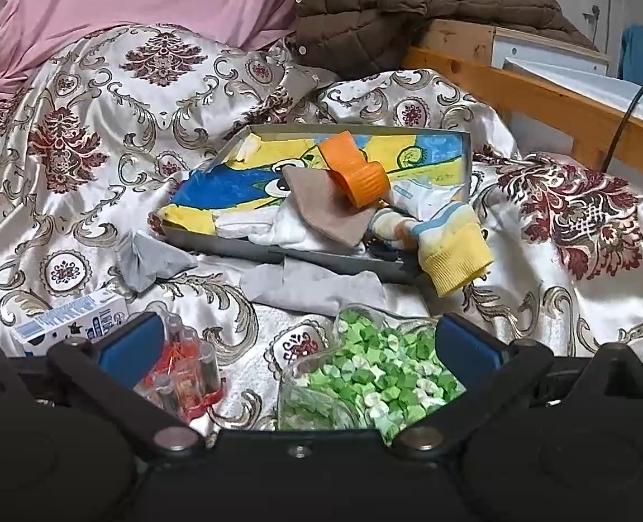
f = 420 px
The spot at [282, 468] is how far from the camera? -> about 2.2 in
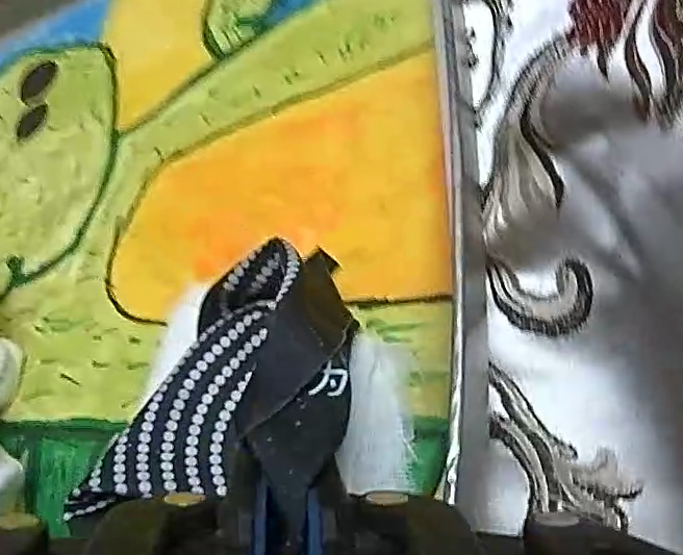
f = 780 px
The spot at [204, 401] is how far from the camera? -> about 5.4 in
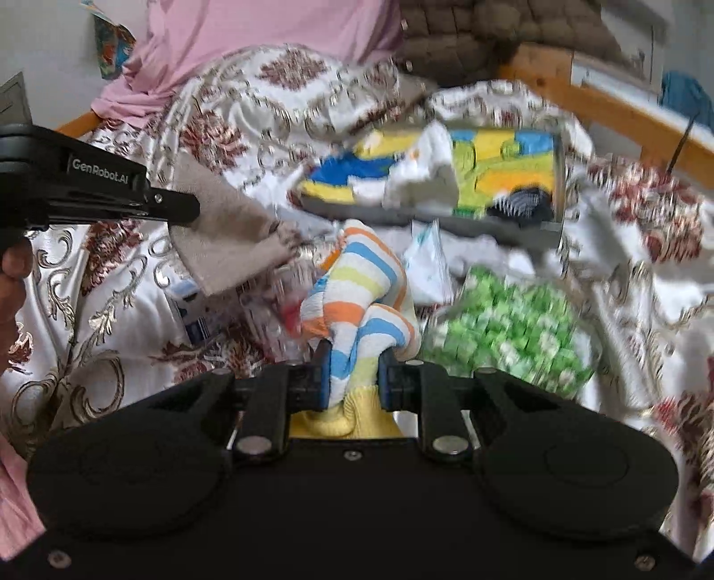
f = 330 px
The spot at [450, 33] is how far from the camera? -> about 24.5 in
